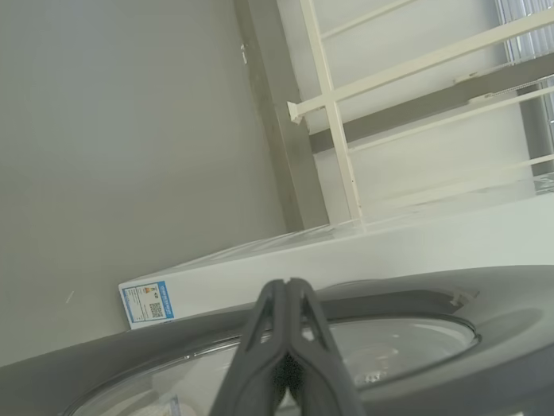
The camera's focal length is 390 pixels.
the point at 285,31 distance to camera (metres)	1.475
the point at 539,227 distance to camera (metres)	0.426
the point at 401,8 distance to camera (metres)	1.321
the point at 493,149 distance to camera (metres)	1.249
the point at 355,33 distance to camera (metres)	1.377
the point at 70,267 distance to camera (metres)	0.677
